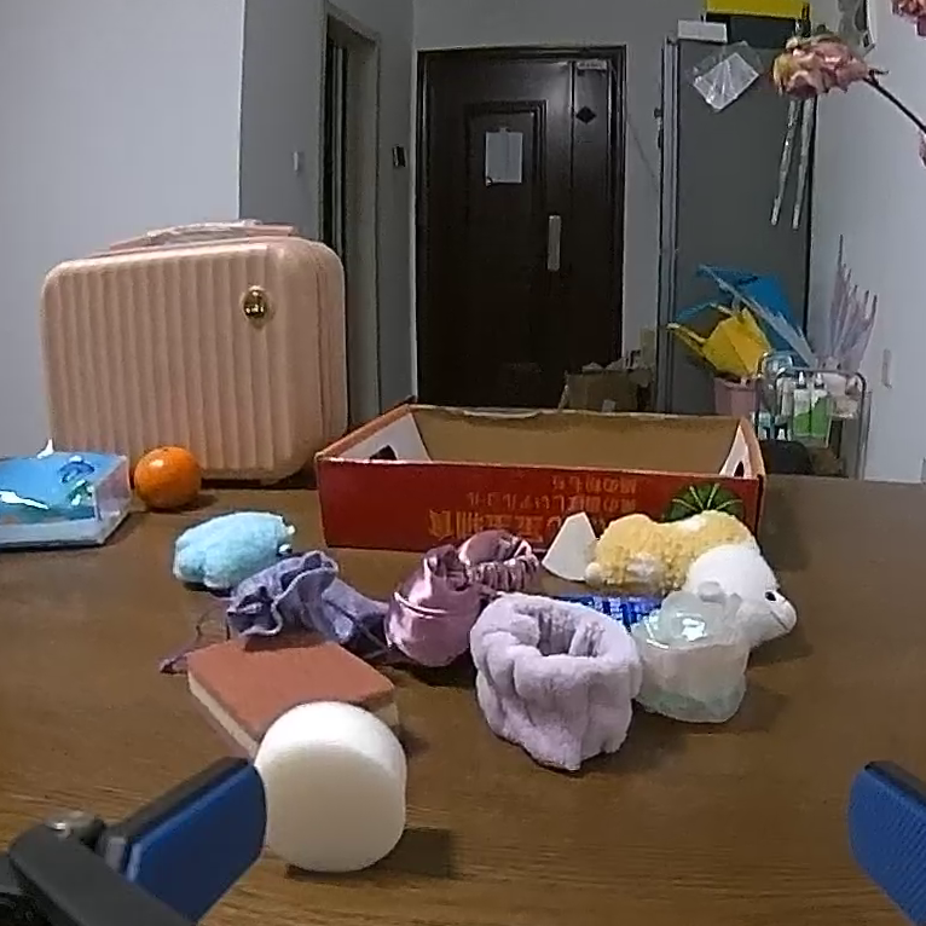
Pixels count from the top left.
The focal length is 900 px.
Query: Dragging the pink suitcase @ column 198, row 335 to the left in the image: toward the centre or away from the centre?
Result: away from the centre
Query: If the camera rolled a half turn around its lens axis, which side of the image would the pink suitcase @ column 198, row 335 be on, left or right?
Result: right
